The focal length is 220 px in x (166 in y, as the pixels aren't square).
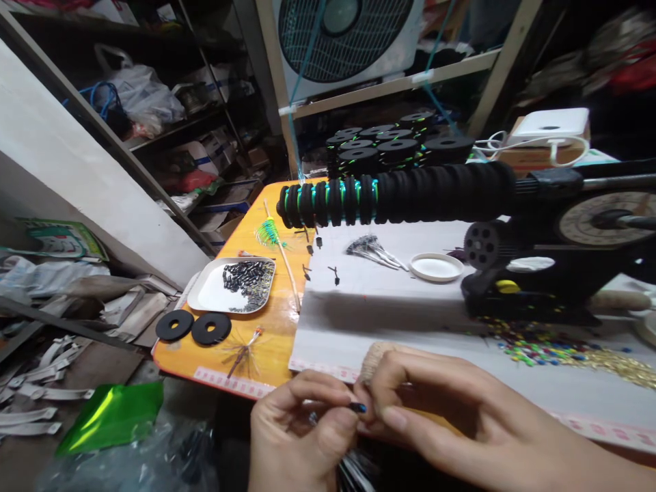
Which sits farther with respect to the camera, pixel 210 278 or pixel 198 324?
pixel 210 278

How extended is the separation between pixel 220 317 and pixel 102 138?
0.855 meters

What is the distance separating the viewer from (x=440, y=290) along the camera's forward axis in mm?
321

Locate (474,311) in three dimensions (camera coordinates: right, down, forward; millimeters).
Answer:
(146, 91, 295)

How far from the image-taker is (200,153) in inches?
41.48

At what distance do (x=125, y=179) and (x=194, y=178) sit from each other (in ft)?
1.572

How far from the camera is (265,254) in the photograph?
0.404m

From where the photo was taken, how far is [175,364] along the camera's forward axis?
0.786ft

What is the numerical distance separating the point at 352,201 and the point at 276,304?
8.26 inches

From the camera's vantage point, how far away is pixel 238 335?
274mm

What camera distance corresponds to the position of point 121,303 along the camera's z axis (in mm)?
631

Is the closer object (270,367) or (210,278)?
(270,367)

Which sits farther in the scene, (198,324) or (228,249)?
(228,249)

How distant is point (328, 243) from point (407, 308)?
0.166 meters

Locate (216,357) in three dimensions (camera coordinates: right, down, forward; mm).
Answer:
(-136, 190, 250)

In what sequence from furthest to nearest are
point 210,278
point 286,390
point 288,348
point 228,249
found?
point 228,249 → point 210,278 → point 288,348 → point 286,390

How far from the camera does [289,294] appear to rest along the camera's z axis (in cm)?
32.6

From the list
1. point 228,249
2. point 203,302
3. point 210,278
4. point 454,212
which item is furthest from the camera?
point 228,249

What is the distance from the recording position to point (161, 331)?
0.855 ft

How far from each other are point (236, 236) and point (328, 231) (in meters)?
0.199

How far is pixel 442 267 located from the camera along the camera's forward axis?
34.8cm

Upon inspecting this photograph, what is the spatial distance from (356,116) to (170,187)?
0.919 meters

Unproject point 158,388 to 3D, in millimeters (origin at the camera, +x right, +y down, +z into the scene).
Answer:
(-605, 709, 662)
